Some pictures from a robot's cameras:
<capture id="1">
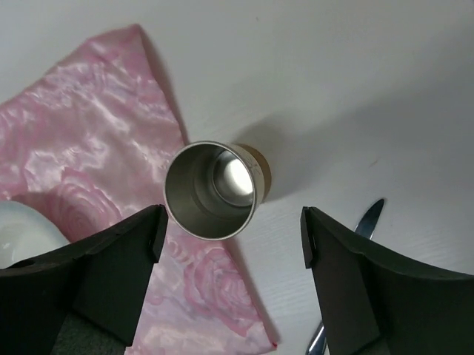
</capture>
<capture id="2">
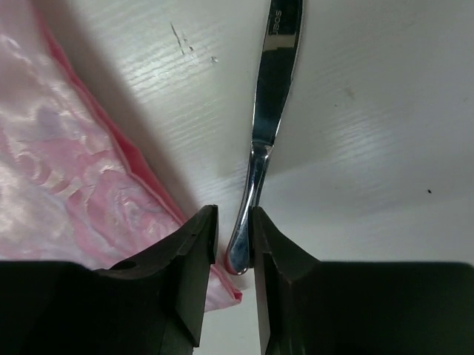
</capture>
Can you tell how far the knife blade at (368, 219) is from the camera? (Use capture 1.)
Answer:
Close to 26.7 centimetres.
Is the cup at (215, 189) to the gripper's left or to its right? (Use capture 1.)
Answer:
Left, as far as I can tell.
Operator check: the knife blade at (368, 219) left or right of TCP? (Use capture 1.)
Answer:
Right.
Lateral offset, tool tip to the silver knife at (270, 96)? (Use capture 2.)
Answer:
Roughly 1.8 centimetres to the right.
